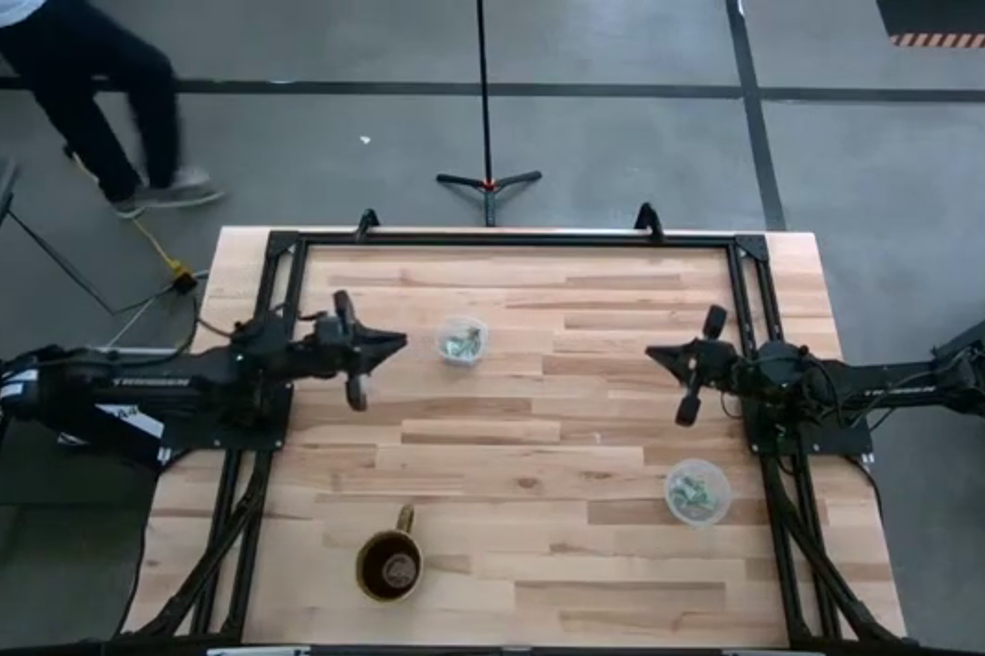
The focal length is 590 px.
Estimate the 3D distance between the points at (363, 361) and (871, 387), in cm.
72.5
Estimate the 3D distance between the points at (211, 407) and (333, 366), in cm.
21.1
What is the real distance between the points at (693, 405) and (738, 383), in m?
0.072
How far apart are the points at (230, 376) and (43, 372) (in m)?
0.228
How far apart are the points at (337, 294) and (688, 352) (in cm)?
54.1
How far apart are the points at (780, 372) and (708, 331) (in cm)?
15.4
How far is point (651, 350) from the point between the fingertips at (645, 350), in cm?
1.0
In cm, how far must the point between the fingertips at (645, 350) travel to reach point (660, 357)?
2.9
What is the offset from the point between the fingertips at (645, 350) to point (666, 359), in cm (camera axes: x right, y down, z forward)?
2.6, 1.4, -2.3
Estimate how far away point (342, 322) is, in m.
0.904
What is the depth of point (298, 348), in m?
0.860
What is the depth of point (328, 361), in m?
0.846
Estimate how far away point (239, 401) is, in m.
0.902
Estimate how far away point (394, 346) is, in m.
0.885
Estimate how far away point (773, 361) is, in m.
0.793
